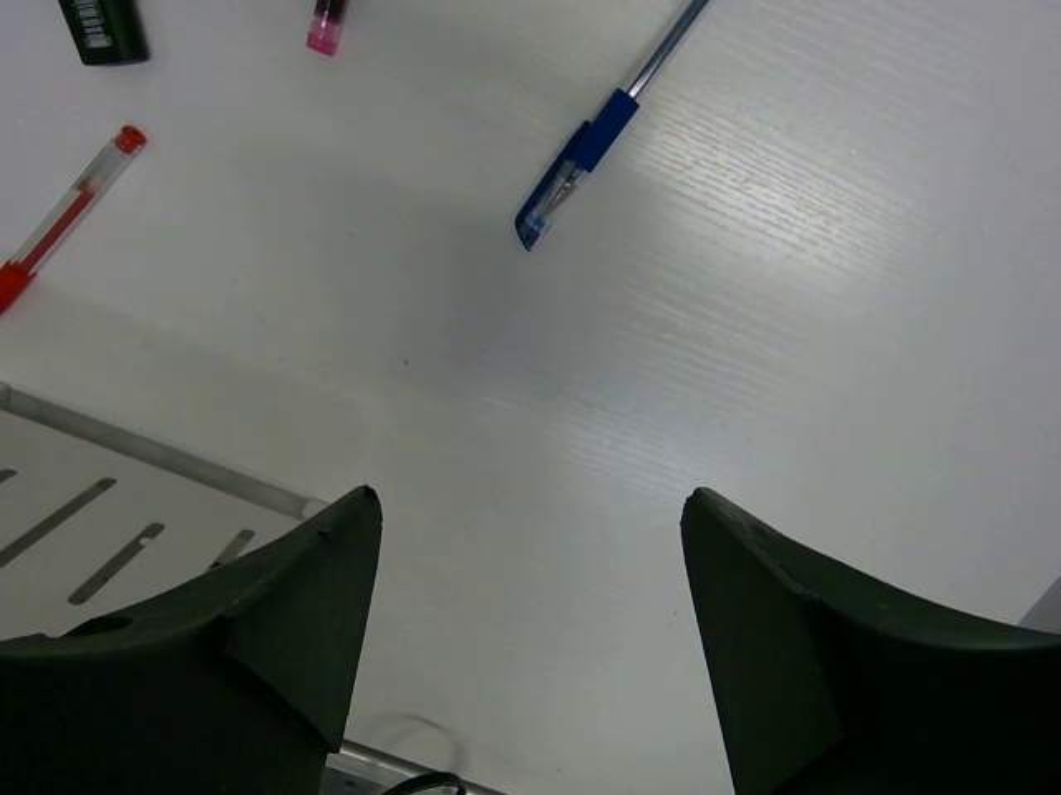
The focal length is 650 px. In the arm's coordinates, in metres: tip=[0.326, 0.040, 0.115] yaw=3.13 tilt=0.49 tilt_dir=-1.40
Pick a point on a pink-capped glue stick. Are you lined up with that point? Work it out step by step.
Pink-capped glue stick: at (329, 32)
Spot straight below the gripper: (563, 339)
Offset right in the image ≈ -0.083 m
Offset up in the image ≈ 0.114 m
Image right, in the arm's axes = (cos(yaw), sin(yaw)) = (cos(3.13), sin(3.13)) = (-1.000, 0.012)
Image up, in the arm's axes = (-sin(yaw), cos(yaw)) = (-0.012, -1.000)
Move = offset right × image right + offset up × image up = -0.083 × (-1.000, 0.012) + 0.114 × (-0.012, -1.000) = (0.082, -0.115) m
New position = tip + move = (0.326, 0.040) + (0.082, -0.115) = (0.408, -0.075) m
Distance to move = √(0.082² + (-0.115)²) = 0.141 m
Lined up (within 0.02 m)? 0.141 ≥ 0.02, so no
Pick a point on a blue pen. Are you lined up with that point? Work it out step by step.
Blue pen: at (591, 141)
Spot straight below the gripper: (563, 339)
Offset right in the image ≈ 0.010 m
Offset up in the image ≈ 0.077 m
Image right, in the arm's axes = (cos(yaw), sin(yaw)) = (cos(3.13), sin(3.13)) = (-1.000, 0.012)
Image up, in the arm's axes = (-sin(yaw), cos(yaw)) = (-0.012, -1.000)
Move = offset right × image right + offset up × image up = 0.010 × (-1.000, 0.012) + 0.077 × (-0.012, -1.000) = (-0.011, -0.077) m
New position = tip + move = (0.326, 0.040) + (-0.011, -0.077) = (0.315, -0.037) m
Distance to move = √((-0.011)² + (-0.077)²) = 0.078 m
Lined up (within 0.02 m)? 0.078 ≥ 0.02, so no
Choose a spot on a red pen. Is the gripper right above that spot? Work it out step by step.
Red pen: at (123, 148)
Spot straight below the gripper: (563, 339)
Offset right in the image ≈ -0.171 m
Offset up in the image ≈ 0.076 m
Image right, in the arm's axes = (cos(yaw), sin(yaw)) = (cos(3.13), sin(3.13)) = (-1.000, 0.012)
Image up, in the arm's axes = (-sin(yaw), cos(yaw)) = (-0.012, -1.000)
Move = offset right × image right + offset up × image up = -0.171 × (-1.000, 0.012) + 0.076 × (-0.012, -1.000) = (0.170, -0.078) m
New position = tip + move = (0.326, 0.040) + (0.170, -0.078) = (0.496, -0.038) m
Distance to move = √(0.170² + (-0.078)²) = 0.187 m
Lined up (within 0.02 m)? 0.187 ≥ 0.02, so no
